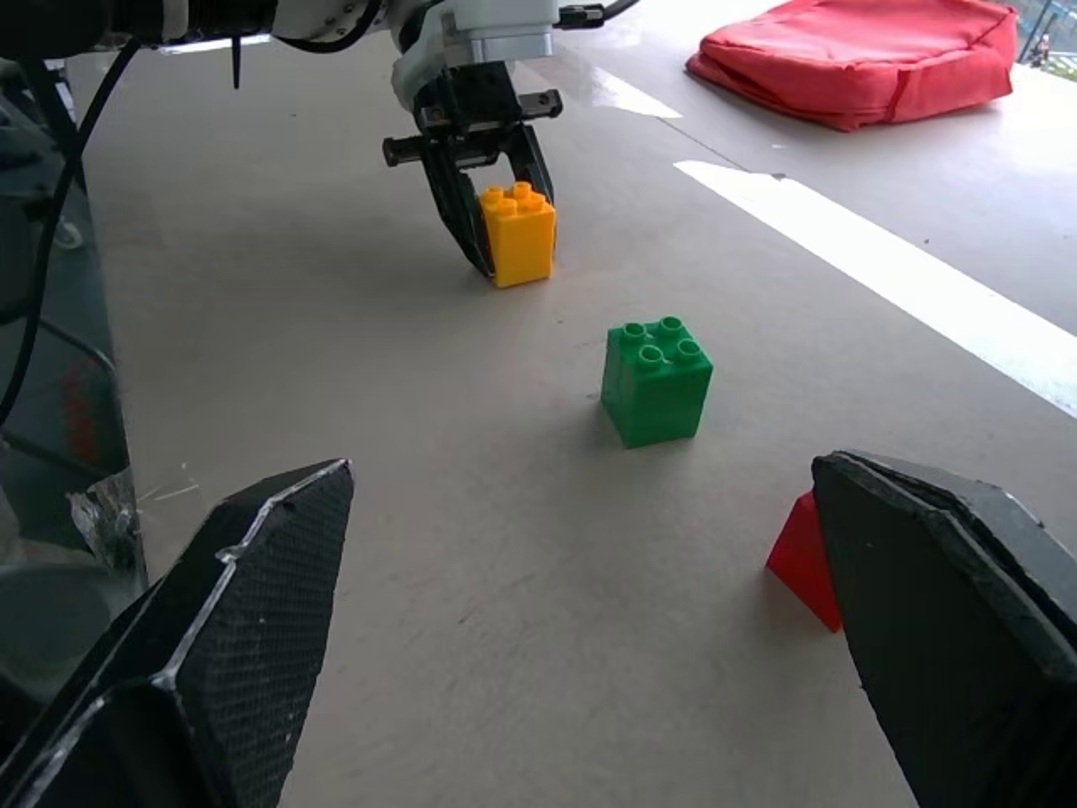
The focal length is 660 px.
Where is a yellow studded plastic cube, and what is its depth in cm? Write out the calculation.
Pixel: (522, 217)
Edge pixels: (514, 186), (530, 279)
Apparent span = √((530 − 514)² + (279 − 186)²) = 94 px
Real span ≈ 4.6 cm
Distance from the camera = focal length × real span ÷ apparent span = 660 × 4.6 ÷ 94 = 32.3 cm
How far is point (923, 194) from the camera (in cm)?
41.8
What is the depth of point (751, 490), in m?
0.25
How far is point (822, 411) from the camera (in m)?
0.28
